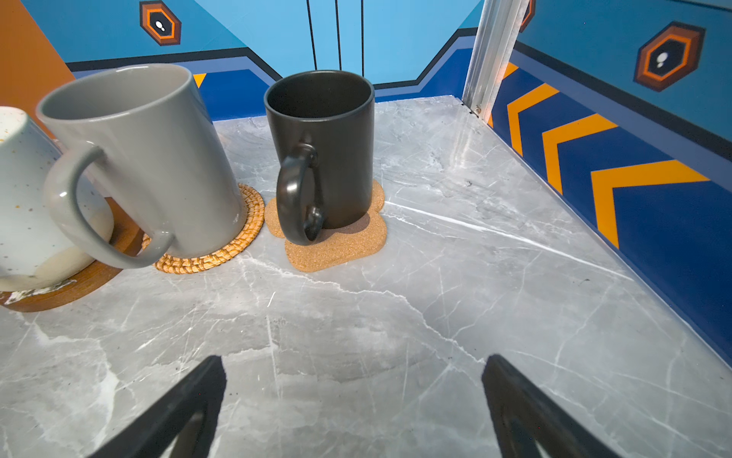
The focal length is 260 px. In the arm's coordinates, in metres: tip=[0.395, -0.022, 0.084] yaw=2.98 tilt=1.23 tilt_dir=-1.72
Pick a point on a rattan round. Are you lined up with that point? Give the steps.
Rattan round: at (221, 254)
Going straight down, the gripper lands at: (358, 411)
Gap right in the picture ≈ -0.114 m
Gap up in the picture ≈ 0.103 m
Picture right, in the arm's axes = (cos(yaw), sin(yaw)) = (cos(2.98), sin(2.98)) = (-0.987, 0.161)
Picture up, in the arm's axes = (-sin(yaw), cos(yaw)) = (-0.161, -0.987)
Move = gap right · picture right + gap up · picture up = -0.114 · (-0.987, 0.161) + 0.103 · (-0.161, -0.987) = (0.096, -0.120) m
Goal = tip + move = (0.395, -0.022) + (0.096, -0.120) = (0.491, -0.142) m
Distance to move = √(0.096² + (-0.120)²) = 0.154 m
Lined up (within 0.02 m)? 0.154 ≥ 0.02, so no
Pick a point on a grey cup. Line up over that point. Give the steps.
Grey cup: at (151, 158)
Going straight down, the gripper lands at: (358, 411)
Gap right in the picture ≈ -0.119 m
Gap up in the picture ≈ 0.101 m
Picture right, in the arm's axes = (cos(yaw), sin(yaw)) = (cos(2.98), sin(2.98)) = (-0.987, 0.161)
Picture up, in the arm's axes = (-sin(yaw), cos(yaw)) = (-0.161, -0.987)
Move = gap right · picture right + gap up · picture up = -0.119 · (-0.987, 0.161) + 0.101 · (-0.161, -0.987) = (0.101, -0.119) m
Goal = tip + move = (0.395, -0.022) + (0.101, -0.119) = (0.496, -0.141) m
Distance to move = √(0.101² + (-0.119)²) = 0.156 m
Already lined up (within 0.02 m)? 0.156 ≥ 0.02, so no
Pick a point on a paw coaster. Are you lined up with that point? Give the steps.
Paw coaster: at (340, 250)
Going straight down, the gripper lands at: (358, 411)
Gap right in the picture ≈ -0.014 m
Gap up in the picture ≈ 0.105 m
Picture right, in the arm's axes = (cos(yaw), sin(yaw)) = (cos(2.98), sin(2.98)) = (-0.987, 0.161)
Picture up, in the arm's axes = (-sin(yaw), cos(yaw)) = (-0.161, -0.987)
Move = gap right · picture right + gap up · picture up = -0.014 · (-0.987, 0.161) + 0.105 · (-0.161, -0.987) = (-0.003, -0.106) m
Goal = tip + move = (0.395, -0.022) + (-0.003, -0.106) = (0.392, -0.128) m
Distance to move = √((-0.003)² + (-0.106)²) = 0.106 m
Lined up (within 0.02 m)? 0.106 ≥ 0.02, so no
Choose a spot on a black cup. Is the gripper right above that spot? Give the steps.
Black cup: at (333, 151)
Going straight down, the gripper lands at: (358, 411)
Gap right in the picture ≈ -0.014 m
Gap up in the picture ≈ 0.125 m
Picture right, in the arm's axes = (cos(yaw), sin(yaw)) = (cos(2.98), sin(2.98)) = (-0.987, 0.161)
Picture up, in the arm's axes = (-sin(yaw), cos(yaw)) = (-0.161, -0.987)
Move = gap right · picture right + gap up · picture up = -0.014 · (-0.987, 0.161) + 0.125 · (-0.161, -0.987) = (-0.006, -0.126) m
Goal = tip + move = (0.395, -0.022) + (-0.006, -0.126) = (0.389, -0.148) m
Distance to move = √((-0.006)² + (-0.126)²) = 0.126 m
Lined up (within 0.02 m)? 0.126 ≥ 0.02, so no
